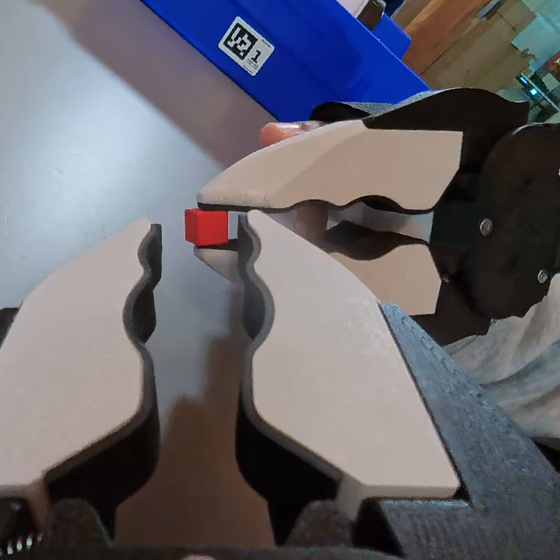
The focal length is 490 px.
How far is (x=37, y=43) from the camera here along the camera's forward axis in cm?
25.7

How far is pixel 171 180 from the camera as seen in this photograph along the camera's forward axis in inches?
10.68

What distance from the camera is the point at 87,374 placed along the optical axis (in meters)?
0.08

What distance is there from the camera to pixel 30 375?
74 millimetres

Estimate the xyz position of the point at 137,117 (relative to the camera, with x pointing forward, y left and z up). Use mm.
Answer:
(284, 89, 100)

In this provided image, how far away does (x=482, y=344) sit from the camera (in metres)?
0.33

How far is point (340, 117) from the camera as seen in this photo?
0.18 metres

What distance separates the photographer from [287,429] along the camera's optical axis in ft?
0.24

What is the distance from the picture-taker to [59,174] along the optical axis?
211 millimetres

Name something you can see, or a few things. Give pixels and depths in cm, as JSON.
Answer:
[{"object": "red block", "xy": [206, 226], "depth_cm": 14.0}]

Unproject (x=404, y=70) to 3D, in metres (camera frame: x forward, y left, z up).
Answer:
(0.392, -0.092, 0.165)
